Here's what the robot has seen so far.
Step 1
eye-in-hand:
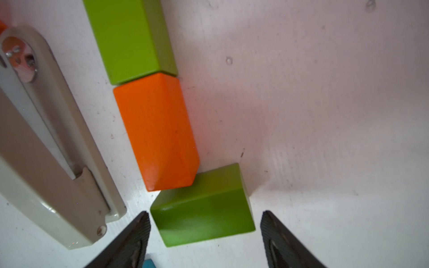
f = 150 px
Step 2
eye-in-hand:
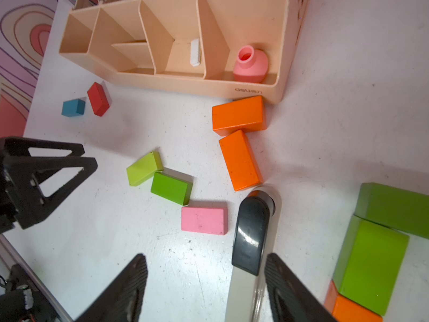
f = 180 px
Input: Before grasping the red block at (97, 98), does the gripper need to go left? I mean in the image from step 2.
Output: yes
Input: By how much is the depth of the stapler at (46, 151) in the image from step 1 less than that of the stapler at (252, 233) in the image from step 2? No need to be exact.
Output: 65 mm
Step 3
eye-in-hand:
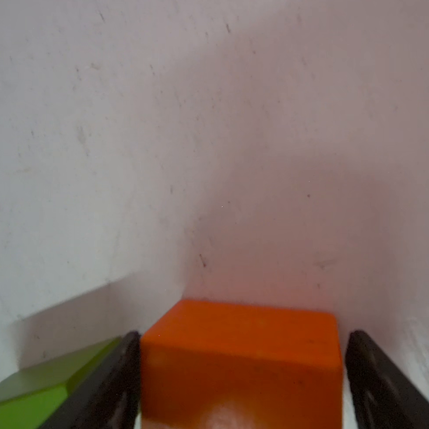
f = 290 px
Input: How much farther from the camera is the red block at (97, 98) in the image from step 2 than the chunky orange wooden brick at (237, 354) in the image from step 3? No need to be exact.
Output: 272 mm
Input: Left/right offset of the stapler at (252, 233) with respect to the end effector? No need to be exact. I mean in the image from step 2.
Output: right by 37 mm
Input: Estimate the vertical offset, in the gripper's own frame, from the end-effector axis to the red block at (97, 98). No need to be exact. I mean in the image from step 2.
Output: up by 31 mm
